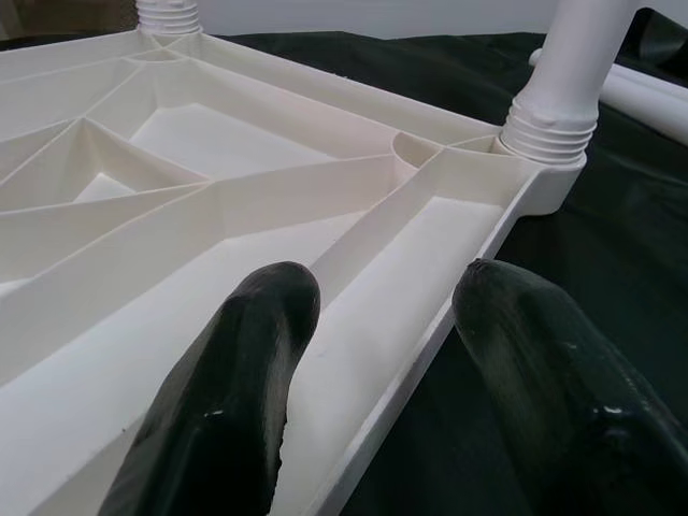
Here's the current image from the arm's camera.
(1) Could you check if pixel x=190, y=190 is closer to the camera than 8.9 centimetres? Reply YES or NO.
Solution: NO.
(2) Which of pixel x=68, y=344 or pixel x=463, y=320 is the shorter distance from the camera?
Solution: pixel x=463, y=320
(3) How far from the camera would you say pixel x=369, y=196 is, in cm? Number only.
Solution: 25.2
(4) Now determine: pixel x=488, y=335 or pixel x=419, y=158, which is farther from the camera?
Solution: pixel x=419, y=158
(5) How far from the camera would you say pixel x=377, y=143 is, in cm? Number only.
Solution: 26.9
